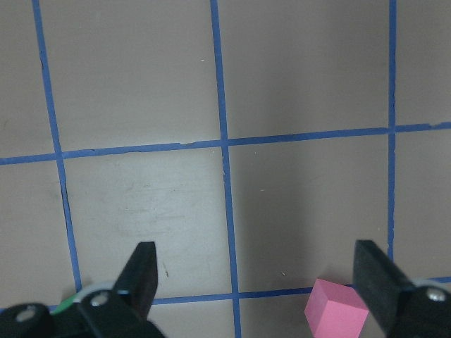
Fingertips to the pink cube: how far, in cm? Roughly is fine. Reply in plain English.
Measured from the fingertips, the pink cube is 35 cm away.
